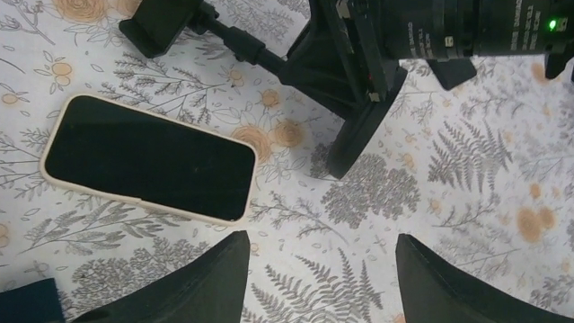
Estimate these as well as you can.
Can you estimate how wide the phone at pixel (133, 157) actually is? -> 7.5 centimetres
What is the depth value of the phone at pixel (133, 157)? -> 29.7 centimetres
